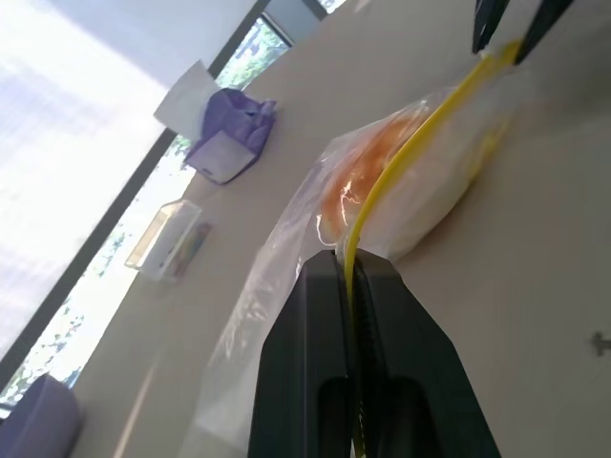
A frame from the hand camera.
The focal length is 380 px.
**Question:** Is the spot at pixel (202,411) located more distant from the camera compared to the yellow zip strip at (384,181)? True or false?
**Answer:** true

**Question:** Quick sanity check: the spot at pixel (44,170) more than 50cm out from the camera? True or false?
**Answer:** true

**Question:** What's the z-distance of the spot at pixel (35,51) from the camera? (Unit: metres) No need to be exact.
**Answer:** 0.72m

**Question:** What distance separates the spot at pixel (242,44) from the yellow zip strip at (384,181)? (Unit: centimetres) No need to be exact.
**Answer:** 105cm

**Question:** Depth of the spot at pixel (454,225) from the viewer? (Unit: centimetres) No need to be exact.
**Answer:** 18cm

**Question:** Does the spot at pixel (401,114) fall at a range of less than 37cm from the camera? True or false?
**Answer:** true

